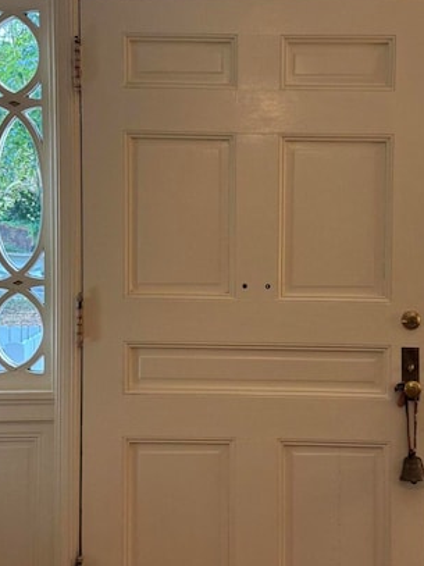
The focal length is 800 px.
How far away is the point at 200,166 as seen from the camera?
245 cm

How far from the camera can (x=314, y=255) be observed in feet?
8.02

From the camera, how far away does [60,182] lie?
2447 millimetres

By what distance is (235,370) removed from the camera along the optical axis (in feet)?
8.17

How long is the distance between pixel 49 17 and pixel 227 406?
51.5 inches

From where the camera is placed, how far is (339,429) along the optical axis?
2.47m

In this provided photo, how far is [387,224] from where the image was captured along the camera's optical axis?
7.93ft

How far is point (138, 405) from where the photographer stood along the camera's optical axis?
2518mm

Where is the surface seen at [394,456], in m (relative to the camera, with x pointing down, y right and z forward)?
(0.53, 0.56, 2.47)

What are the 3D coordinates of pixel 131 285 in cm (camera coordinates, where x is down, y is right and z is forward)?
(1, -25, 249)

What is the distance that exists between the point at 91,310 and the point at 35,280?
0.68ft

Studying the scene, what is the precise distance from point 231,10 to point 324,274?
848 millimetres

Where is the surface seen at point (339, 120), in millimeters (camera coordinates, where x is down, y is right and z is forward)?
(-493, 388, 2395)

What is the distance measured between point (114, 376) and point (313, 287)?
2.21 feet

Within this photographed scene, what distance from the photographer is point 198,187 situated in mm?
2456

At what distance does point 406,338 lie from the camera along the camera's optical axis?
244 cm

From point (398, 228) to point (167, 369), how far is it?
83 centimetres

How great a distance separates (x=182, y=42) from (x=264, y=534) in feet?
5.03
